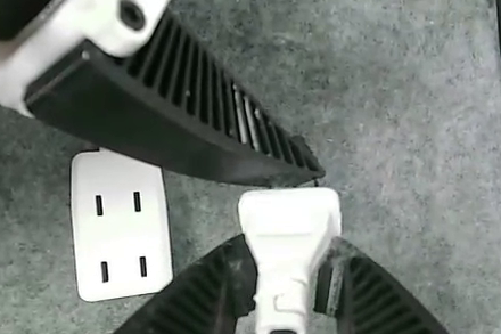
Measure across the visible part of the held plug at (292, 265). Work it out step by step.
Physical size ≈ 3.4 cm
Edges: (288, 188), (297, 333)
Apparent size = √((297 - 288)² + (333 - 188)²) = 145 px
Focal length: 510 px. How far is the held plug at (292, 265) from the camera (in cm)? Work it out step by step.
Depth = focal length × physical size / apparent size = 510 × 3.4 / 145 = 12.0 cm
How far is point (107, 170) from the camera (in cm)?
18.1
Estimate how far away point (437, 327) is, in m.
0.10
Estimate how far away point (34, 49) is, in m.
0.09
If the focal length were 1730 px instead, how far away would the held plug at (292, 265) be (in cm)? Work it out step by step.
Depth = focal length × physical size / apparent size = 1730 × 3.4 / 145 = 40.6 cm
